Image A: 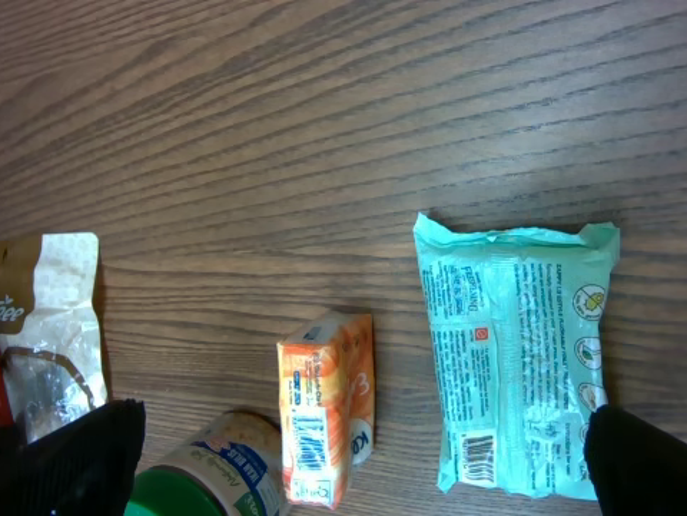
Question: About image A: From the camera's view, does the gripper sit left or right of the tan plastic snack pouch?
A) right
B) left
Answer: A

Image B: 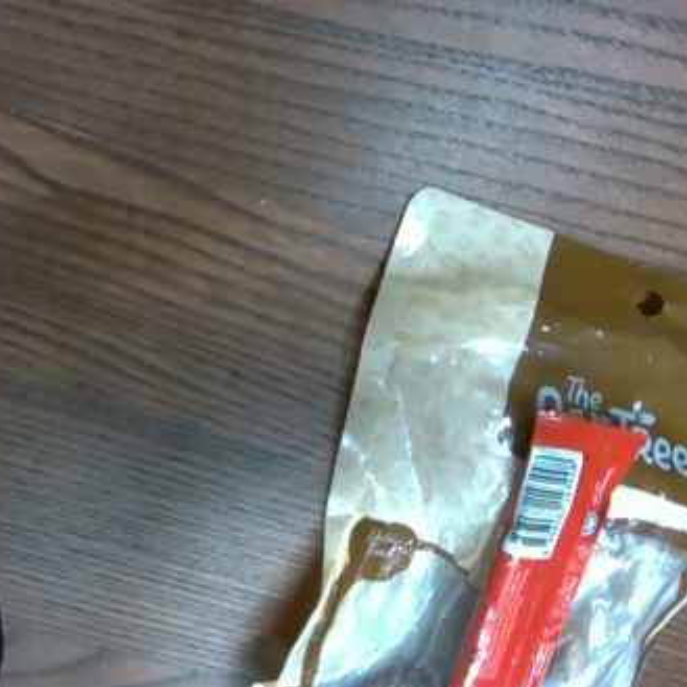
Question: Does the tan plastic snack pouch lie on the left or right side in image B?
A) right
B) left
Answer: A

